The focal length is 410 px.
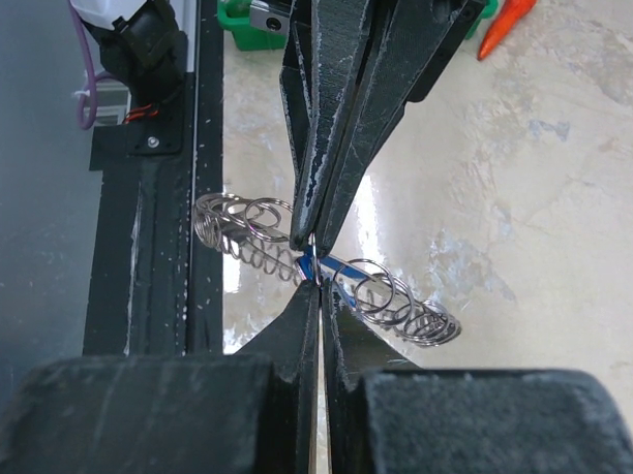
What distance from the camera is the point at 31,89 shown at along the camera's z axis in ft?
1.830

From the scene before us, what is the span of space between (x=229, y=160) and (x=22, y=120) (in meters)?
0.283

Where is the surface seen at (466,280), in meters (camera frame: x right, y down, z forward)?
(0.176, 0.051, 0.473)

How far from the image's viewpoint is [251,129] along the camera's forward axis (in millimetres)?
542

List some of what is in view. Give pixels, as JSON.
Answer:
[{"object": "keyring", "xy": [394, 301]}]

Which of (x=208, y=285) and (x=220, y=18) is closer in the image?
(x=208, y=285)

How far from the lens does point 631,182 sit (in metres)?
0.513

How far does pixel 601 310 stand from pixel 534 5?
1.525 feet

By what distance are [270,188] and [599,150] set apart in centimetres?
43.8

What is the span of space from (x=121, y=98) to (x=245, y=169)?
0.664 ft

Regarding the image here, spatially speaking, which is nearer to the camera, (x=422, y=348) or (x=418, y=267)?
(x=422, y=348)

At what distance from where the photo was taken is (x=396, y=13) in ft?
0.346

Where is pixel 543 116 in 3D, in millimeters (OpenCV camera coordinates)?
(310, -165, 546)

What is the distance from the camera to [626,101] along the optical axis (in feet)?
1.817

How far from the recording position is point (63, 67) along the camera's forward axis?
22.44 inches

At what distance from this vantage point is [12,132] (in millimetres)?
535

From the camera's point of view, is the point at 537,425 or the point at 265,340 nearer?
the point at 537,425

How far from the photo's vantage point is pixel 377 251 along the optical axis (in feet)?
1.593
